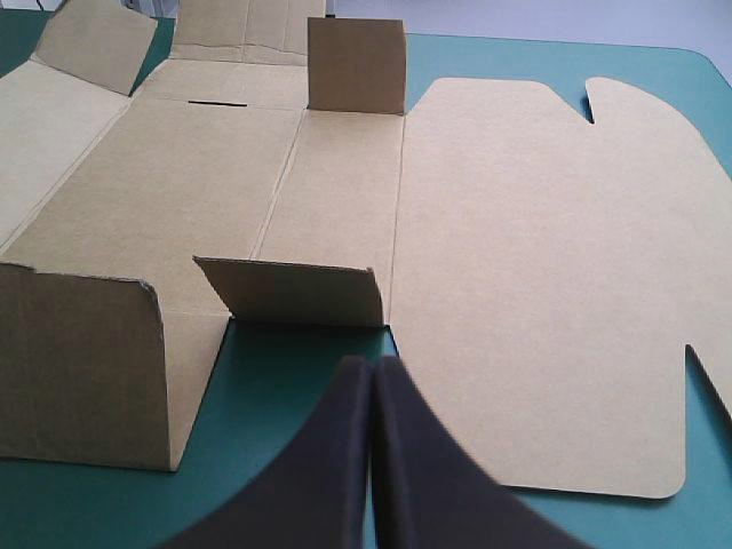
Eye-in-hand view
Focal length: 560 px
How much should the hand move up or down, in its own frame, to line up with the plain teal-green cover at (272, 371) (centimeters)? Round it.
11 centimeters down
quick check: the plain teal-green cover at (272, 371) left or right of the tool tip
left
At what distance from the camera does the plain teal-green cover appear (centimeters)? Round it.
about 32 centimeters
